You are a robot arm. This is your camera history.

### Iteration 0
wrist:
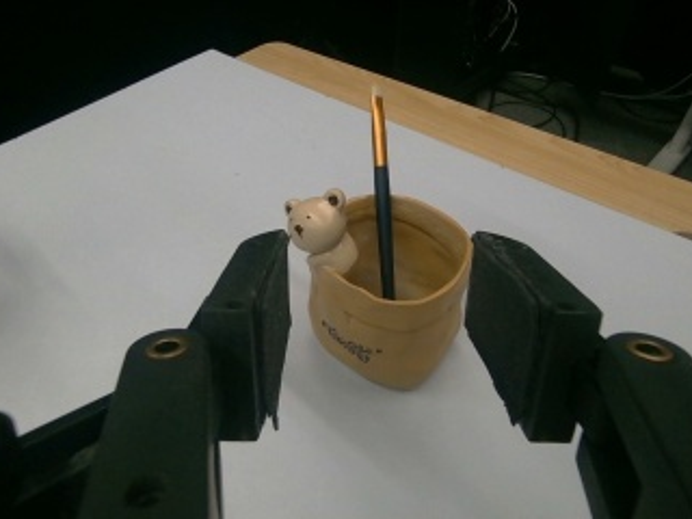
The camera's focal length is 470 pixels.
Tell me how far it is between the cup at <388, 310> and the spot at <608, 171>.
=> 30.7 centimetres.
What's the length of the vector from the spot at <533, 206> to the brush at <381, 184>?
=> 16.8 centimetres.
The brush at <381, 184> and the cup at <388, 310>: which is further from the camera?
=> The brush.

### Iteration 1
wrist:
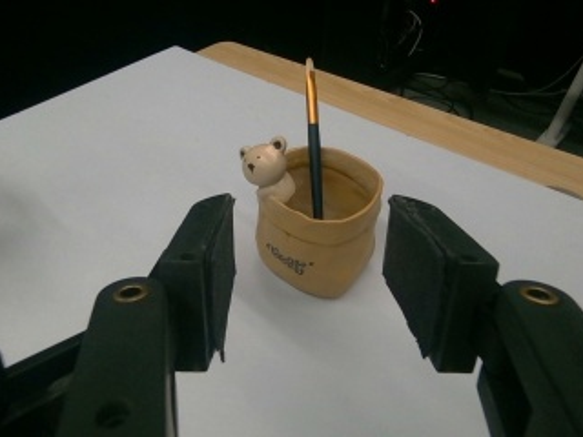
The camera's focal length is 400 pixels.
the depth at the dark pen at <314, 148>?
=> 26.1 centimetres.

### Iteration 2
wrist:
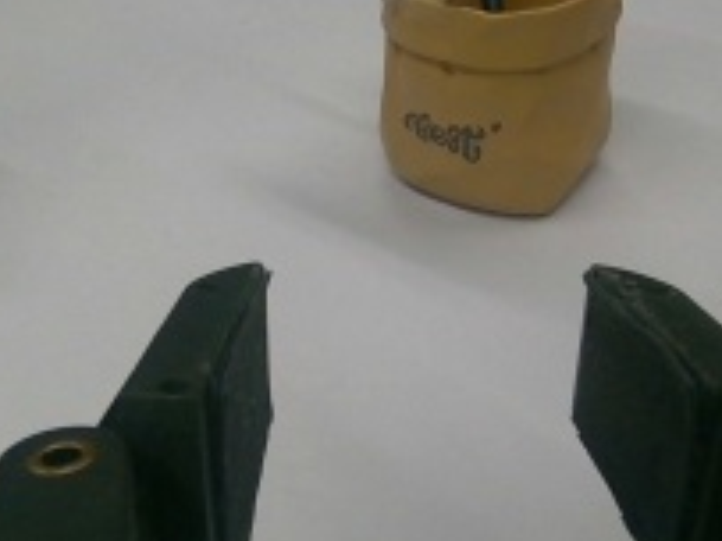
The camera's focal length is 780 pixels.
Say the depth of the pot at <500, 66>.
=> 24.0 centimetres.
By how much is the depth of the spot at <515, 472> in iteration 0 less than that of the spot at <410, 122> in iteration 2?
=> 4.9 centimetres.
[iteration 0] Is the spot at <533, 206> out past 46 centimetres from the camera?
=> No.
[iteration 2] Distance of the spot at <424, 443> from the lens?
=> 21.6 centimetres.
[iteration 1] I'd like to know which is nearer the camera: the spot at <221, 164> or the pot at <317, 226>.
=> The pot at <317, 226>.
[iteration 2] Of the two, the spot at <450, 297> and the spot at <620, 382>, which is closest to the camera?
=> The spot at <620, 382>.
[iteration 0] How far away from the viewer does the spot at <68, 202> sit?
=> 38.8 centimetres.
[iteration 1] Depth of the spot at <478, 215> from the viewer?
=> 33.0 centimetres.
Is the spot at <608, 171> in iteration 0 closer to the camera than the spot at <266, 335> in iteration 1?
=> No.
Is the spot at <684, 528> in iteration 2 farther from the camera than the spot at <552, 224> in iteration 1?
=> No.
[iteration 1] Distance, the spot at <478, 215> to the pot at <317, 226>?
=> 17.3 centimetres.
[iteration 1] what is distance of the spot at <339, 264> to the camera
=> 24.8 centimetres.
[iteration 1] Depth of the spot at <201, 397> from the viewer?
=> 23.4 centimetres.
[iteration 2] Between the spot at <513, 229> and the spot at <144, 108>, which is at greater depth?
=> The spot at <144, 108>.
